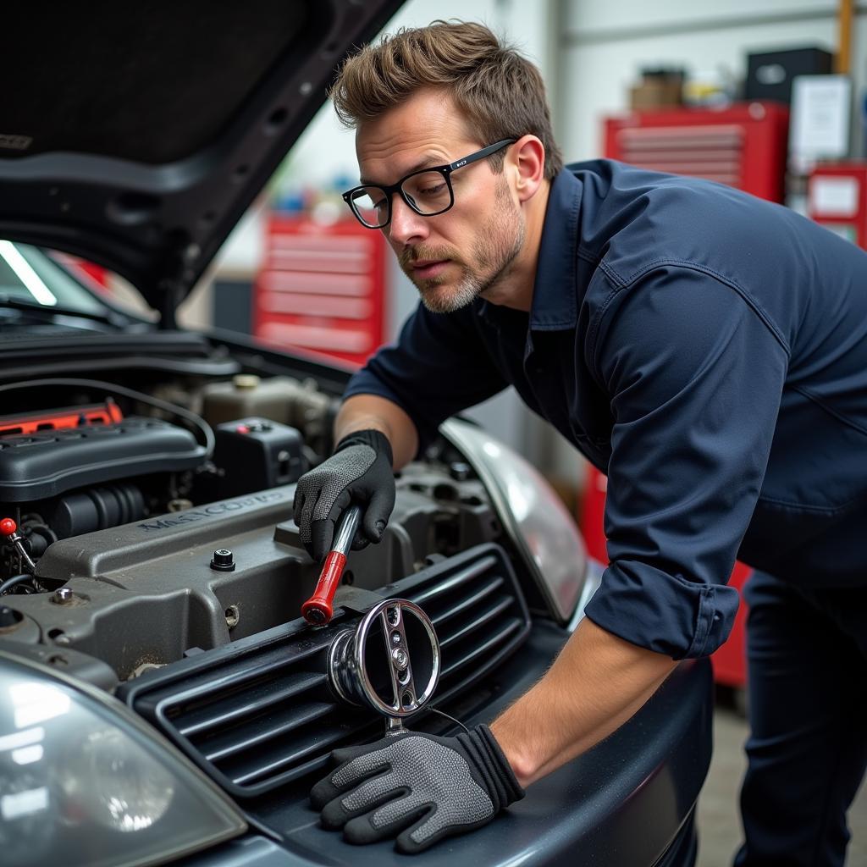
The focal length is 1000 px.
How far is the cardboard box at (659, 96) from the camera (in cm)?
320.1
